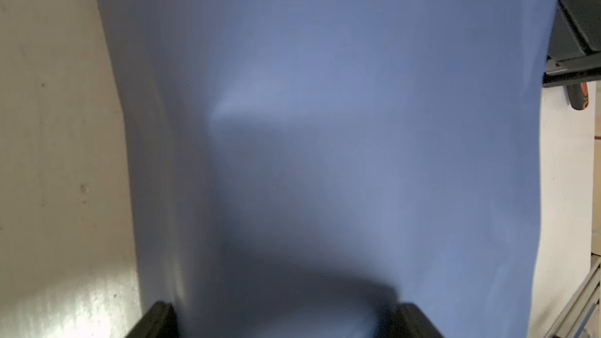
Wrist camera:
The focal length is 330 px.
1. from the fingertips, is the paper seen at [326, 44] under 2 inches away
no
